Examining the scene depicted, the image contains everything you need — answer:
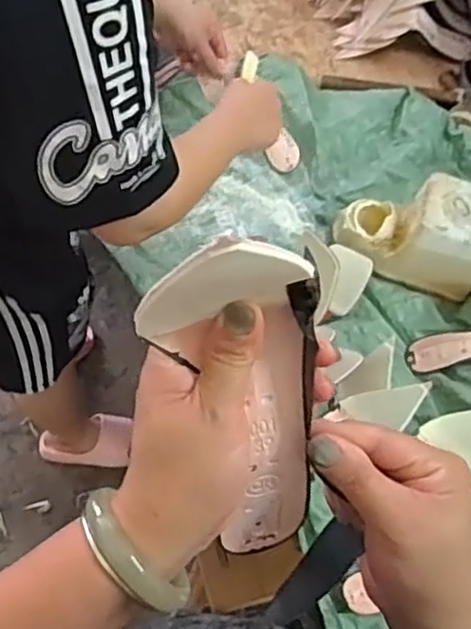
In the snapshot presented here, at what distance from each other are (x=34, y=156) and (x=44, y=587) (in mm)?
404

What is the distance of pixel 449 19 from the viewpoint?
1.267 metres

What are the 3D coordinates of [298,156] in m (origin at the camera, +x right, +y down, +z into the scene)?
(0.092, -0.239, 1.094)

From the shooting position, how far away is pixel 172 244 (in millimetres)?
992

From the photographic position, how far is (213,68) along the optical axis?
1.037m

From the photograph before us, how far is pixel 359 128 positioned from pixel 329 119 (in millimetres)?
50

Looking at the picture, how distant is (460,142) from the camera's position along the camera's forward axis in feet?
3.623

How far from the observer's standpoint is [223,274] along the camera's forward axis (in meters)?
0.270

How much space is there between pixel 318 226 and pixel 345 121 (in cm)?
20.0

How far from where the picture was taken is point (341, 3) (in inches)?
50.10

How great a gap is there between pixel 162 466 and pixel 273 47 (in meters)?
1.109

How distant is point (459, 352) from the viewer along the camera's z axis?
91.2 centimetres

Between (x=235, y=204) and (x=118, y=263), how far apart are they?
19.3 cm

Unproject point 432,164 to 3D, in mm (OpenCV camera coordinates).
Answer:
(297, -224, 1110)

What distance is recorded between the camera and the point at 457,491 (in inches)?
13.39

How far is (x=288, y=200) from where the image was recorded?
1.064m

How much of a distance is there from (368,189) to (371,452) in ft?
2.584

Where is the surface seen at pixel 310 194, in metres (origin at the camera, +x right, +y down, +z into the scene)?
(0.110, -0.178, 1.076)
